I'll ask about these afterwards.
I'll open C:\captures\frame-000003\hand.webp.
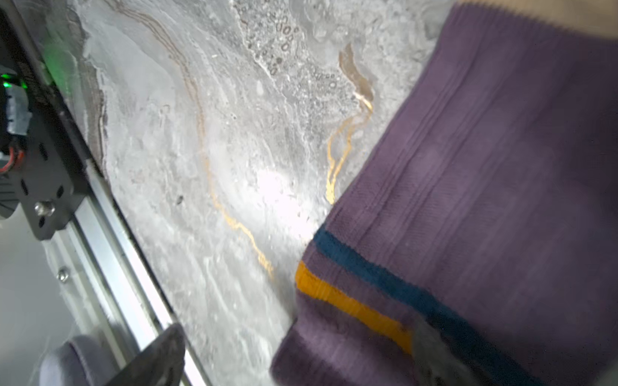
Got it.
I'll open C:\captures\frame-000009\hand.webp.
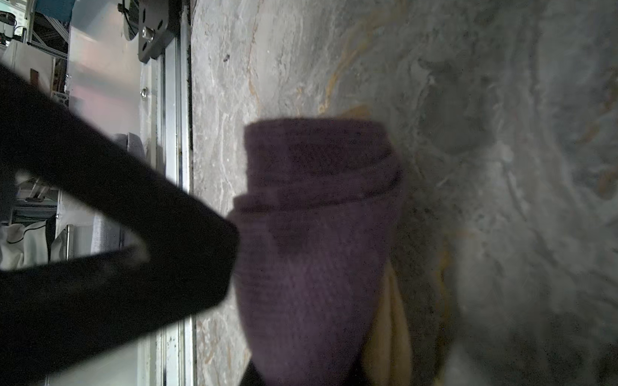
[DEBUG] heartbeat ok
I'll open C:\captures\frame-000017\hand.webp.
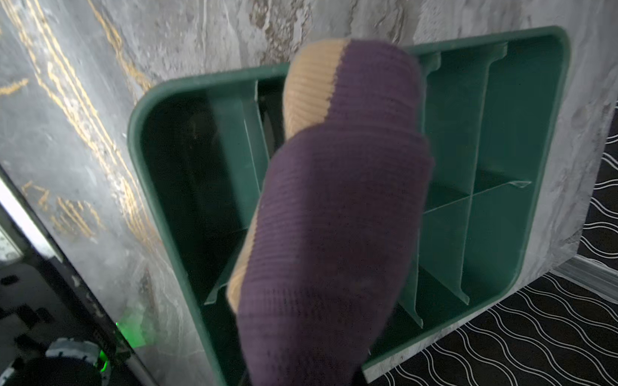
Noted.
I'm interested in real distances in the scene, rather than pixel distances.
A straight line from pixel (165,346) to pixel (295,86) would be 9 cm long.
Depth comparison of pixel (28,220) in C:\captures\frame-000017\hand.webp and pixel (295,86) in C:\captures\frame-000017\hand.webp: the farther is pixel (28,220) in C:\captures\frame-000017\hand.webp.
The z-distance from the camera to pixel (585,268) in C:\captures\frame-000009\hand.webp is 7 cm.
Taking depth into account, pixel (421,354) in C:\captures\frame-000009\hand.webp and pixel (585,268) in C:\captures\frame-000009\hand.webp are 5 cm apart.
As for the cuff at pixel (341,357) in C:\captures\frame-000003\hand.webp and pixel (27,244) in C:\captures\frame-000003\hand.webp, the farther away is pixel (27,244) in C:\captures\frame-000003\hand.webp.
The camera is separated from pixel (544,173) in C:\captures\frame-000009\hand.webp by 7 cm.
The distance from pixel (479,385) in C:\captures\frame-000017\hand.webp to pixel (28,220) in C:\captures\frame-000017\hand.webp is 26 cm.
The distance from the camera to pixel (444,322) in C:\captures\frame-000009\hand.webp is 8 cm.
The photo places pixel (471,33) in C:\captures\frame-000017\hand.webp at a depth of 26 cm.
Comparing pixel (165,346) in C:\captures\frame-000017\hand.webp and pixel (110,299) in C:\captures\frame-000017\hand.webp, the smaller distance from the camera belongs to pixel (165,346) in C:\captures\frame-000017\hand.webp.
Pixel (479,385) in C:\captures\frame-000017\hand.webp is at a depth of 7 cm.
